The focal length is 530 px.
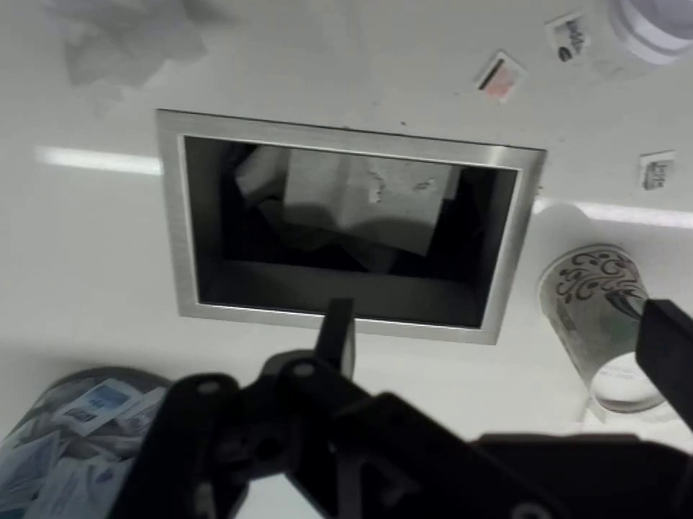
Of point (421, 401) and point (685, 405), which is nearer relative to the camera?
point (685, 405)

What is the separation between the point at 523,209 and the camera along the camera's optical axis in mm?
403

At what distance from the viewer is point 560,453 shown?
89 mm

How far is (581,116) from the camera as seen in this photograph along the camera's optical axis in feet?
1.190

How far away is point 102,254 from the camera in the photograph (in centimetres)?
47.4

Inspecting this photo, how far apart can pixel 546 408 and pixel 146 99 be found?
44.5 centimetres

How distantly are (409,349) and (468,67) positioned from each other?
0.255 meters

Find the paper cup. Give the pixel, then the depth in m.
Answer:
[590,318], 0.364 m

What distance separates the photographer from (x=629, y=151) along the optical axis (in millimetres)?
371

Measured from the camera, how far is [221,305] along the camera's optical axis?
0.485m

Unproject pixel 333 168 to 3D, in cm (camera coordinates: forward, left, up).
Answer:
(57.5, 1.4, 9.9)

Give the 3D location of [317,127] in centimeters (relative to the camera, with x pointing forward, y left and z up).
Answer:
(39.2, 2.0, 9.7)

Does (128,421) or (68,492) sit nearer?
(68,492)

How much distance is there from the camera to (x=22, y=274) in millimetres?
494

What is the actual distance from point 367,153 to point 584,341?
208 mm

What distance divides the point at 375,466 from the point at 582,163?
1.167 ft

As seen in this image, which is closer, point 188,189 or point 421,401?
point 188,189

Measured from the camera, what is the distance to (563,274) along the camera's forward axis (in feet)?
1.348
